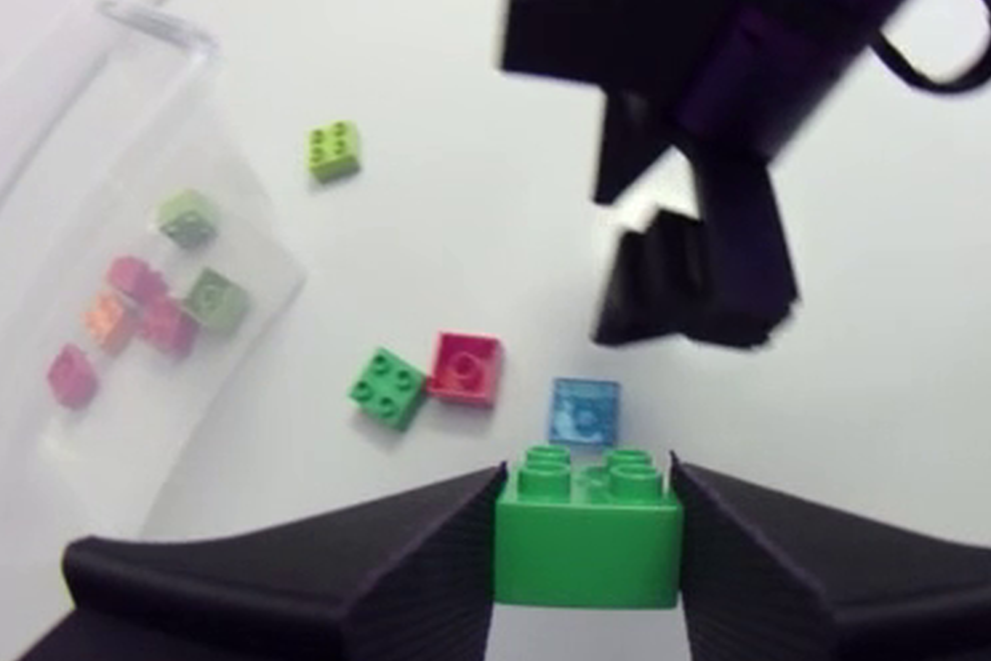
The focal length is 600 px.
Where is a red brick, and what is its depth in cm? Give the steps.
Location: (470, 366)
Edges: (459, 403), (470, 334)
Size in the image = √((470 - 459)² + (403 - 334)²) = 70 px
Physical size ≈ 3.5 cm
Depth = focal length × physical size / size in the image = 600 × 3.5 / 70 = 30.0 cm
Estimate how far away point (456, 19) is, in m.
0.420
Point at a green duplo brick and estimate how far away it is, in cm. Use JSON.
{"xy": [590, 529], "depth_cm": 9.3}
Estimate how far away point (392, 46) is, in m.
0.412
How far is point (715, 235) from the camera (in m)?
0.181
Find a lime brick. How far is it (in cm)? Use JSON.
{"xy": [336, 147], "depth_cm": 35.0}
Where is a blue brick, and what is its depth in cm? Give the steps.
Location: (590, 409)
Edges: (550, 414), (619, 418)
Size in the image = √((619 - 550)² + (418 - 414)²) = 69 px
Physical size ≈ 3.3 cm
Depth = focal length × physical size / size in the image = 600 × 3.3 / 69 = 28.7 cm
